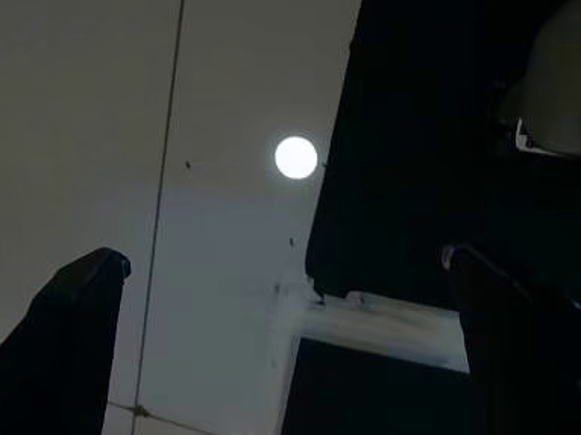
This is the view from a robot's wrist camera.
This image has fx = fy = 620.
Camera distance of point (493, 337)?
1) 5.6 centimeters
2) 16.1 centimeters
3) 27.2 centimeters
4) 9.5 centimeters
4

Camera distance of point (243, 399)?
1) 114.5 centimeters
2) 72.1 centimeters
2

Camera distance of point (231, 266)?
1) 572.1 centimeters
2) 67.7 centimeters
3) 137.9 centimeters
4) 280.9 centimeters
2

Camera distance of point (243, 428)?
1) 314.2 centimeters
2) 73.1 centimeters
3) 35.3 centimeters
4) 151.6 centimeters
2

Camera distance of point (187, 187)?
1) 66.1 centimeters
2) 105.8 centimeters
1

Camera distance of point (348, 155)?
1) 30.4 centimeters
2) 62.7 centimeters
2

